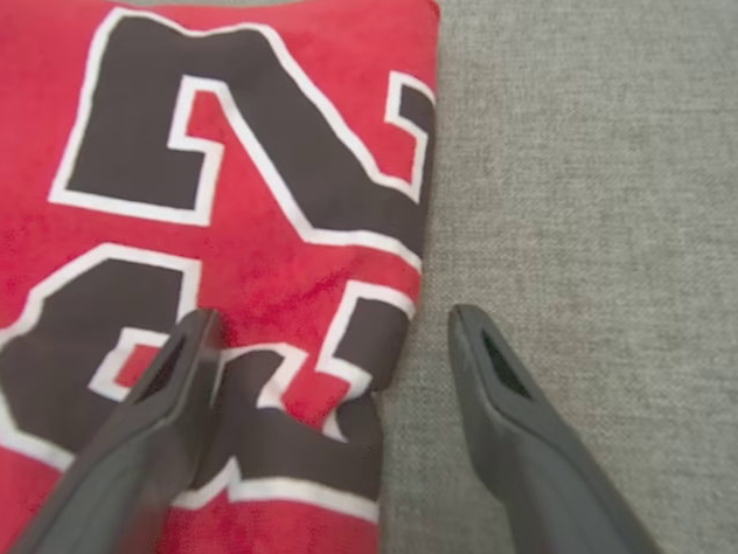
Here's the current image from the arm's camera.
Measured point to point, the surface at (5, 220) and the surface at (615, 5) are 157 millimetres apart.
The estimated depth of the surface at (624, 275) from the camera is 113 millimetres.
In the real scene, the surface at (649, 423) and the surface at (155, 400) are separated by 82 millimetres, point to point.
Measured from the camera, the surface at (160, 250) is 109 millimetres away.
